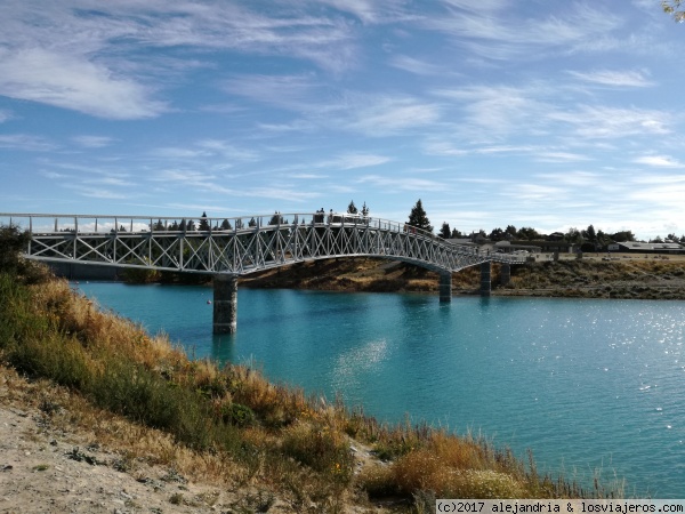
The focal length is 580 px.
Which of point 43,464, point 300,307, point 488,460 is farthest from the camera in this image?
point 300,307

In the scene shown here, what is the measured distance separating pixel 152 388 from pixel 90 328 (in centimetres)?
617

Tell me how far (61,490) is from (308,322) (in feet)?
174

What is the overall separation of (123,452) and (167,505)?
2.22m

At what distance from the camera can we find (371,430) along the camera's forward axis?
17.7 metres

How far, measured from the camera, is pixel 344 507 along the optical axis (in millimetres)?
10266

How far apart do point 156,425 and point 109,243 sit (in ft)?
110

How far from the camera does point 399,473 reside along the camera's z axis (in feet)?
40.3

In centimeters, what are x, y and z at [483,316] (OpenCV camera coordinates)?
(1688, 718, 6938)

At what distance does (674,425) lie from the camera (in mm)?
23875

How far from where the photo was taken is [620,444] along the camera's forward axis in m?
21.1

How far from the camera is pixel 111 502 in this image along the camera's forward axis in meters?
8.24

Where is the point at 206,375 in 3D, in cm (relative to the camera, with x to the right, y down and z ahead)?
(-431, 373, 1830)

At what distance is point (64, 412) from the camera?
11.7 meters

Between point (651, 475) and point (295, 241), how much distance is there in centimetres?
4649

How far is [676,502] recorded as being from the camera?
15109 mm

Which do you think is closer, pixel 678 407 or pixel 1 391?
pixel 1 391

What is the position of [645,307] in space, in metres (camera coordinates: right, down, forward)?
(41.19, 6.90, 78.75)

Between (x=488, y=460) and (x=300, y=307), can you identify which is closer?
(x=488, y=460)

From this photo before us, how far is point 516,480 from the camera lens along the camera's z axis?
12.5m

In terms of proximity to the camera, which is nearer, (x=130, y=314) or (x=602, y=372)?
(x=602, y=372)

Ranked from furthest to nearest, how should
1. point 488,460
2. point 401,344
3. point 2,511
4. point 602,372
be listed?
point 401,344, point 602,372, point 488,460, point 2,511

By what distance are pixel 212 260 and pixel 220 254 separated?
1.17 m
